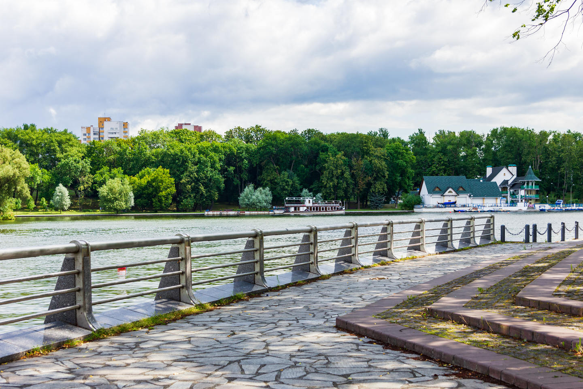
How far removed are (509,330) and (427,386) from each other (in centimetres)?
177

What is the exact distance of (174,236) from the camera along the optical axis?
8062mm

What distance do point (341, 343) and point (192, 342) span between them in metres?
1.79

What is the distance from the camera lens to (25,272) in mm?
23422

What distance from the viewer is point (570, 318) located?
6059 mm

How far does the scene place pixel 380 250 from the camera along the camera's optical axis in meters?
14.5

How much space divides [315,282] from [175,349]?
18.6 feet

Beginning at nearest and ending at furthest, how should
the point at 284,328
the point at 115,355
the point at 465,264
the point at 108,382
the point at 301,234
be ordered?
the point at 108,382, the point at 115,355, the point at 284,328, the point at 465,264, the point at 301,234

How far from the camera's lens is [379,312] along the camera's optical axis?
7152 millimetres

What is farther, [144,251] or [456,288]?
[144,251]

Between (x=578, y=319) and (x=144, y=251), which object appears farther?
(x=144, y=251)

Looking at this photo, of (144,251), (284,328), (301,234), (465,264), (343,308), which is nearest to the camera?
(284,328)

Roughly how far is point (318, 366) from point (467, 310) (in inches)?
103

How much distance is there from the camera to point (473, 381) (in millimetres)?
4523

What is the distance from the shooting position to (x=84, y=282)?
6.29 meters

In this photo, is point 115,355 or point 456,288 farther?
point 456,288

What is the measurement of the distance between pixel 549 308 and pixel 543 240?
33.9 meters

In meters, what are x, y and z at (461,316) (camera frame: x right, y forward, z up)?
(2.13, 6.30, -1.53)

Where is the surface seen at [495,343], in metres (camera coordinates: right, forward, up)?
(2.18, 5.36, -1.59)

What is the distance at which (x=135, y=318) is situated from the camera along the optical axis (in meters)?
7.05

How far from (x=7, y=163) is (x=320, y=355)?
64.0m

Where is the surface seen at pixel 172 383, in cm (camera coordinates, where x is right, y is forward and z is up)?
(-107, 454, -170)

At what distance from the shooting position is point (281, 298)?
9172 millimetres
